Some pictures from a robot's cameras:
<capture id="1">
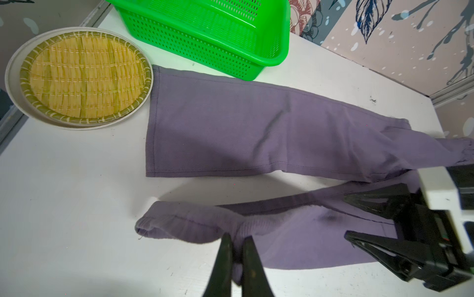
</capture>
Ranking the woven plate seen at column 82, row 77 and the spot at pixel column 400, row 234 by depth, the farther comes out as the woven plate seen at column 82, row 77.
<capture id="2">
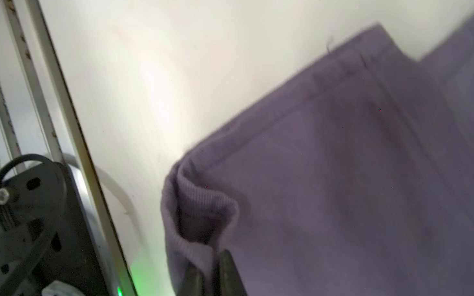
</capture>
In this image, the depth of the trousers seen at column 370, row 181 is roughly 12.8 centimeters.
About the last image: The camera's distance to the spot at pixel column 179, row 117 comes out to 13.4 centimeters.
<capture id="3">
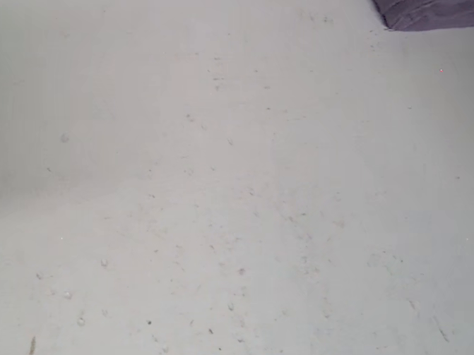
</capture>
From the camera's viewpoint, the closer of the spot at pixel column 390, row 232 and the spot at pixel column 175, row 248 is the spot at pixel column 175, row 248.
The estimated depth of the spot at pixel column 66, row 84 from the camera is 27.0 centimeters.
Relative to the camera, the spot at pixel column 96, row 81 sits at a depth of 28.3 centimeters.
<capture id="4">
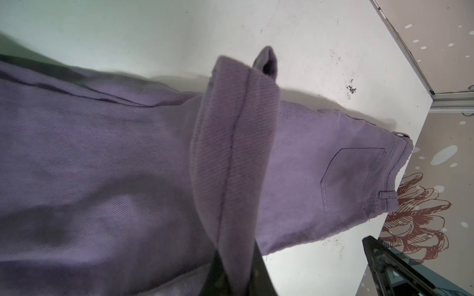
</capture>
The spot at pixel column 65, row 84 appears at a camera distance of 14.9 centimeters.
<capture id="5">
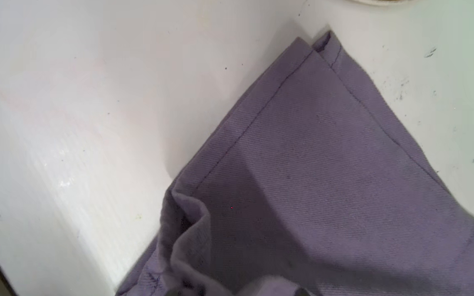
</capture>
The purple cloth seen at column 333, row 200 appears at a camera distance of 21.0 centimeters.
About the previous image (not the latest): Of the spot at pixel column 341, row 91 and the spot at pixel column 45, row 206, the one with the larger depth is the spot at pixel column 341, row 91.
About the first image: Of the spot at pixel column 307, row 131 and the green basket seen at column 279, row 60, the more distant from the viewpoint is the spot at pixel column 307, row 131.
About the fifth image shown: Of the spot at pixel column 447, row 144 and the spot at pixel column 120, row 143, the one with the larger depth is the spot at pixel column 447, row 144.
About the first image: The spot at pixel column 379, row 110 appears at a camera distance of 54.0 centimeters.
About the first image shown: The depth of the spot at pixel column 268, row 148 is 35.0 centimeters.
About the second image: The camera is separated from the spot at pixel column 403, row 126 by 12.7 centimeters.
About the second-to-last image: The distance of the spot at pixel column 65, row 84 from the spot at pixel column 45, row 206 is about 10.2 centimeters.
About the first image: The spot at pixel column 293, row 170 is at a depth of 36.0 centimeters.
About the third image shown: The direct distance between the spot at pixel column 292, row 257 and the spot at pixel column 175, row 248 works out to 8.6 centimeters.
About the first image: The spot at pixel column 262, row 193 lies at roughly 32.5 centimeters from the camera.
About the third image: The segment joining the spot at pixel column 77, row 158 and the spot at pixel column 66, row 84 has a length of 4.4 centimeters.
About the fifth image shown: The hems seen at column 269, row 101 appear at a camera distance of 19.1 centimeters.
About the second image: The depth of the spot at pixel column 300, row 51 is 13.2 centimeters.
